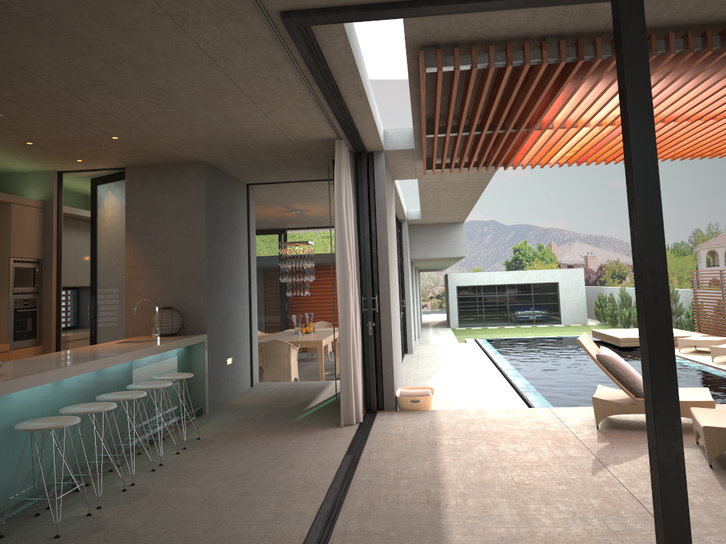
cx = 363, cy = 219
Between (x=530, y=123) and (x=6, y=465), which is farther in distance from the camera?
(x=530, y=123)

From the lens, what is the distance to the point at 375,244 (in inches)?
285

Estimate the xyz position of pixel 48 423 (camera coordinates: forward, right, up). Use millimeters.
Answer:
(3954, -1985, -1292)

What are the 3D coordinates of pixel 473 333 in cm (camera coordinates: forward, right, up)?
(2782, 490, -509)

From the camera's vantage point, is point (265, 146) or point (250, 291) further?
point (250, 291)

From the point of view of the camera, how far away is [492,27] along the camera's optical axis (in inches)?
152

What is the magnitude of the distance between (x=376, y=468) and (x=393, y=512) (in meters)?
0.95

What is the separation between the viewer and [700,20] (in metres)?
3.88

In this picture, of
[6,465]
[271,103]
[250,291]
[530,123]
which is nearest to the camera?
[6,465]

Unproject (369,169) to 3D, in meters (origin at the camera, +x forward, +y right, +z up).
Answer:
(7.33, 0.08, 0.58)

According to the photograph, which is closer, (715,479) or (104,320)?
(715,479)

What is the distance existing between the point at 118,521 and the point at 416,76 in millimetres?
3630

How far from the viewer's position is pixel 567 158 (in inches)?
288

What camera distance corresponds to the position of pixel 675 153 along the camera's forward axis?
23.8 ft

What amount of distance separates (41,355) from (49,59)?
266 centimetres

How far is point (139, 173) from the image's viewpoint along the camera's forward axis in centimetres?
760

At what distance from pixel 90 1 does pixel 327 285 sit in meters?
17.1

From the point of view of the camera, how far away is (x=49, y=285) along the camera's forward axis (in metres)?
7.57

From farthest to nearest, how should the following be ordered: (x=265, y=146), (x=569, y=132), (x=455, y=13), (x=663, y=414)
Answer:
1. (x=265, y=146)
2. (x=569, y=132)
3. (x=455, y=13)
4. (x=663, y=414)

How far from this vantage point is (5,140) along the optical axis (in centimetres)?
617

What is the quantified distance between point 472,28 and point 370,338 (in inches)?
158

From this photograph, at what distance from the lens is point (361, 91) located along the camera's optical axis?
5036 millimetres

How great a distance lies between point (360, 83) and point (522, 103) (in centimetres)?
127
